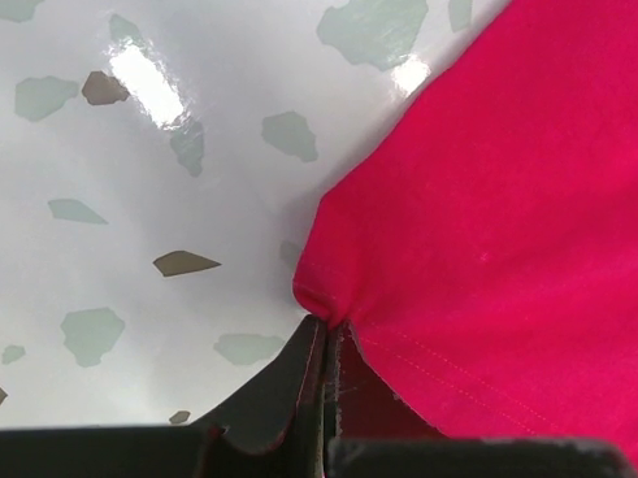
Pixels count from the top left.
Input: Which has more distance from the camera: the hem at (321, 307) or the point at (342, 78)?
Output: Looks like the hem at (321, 307).
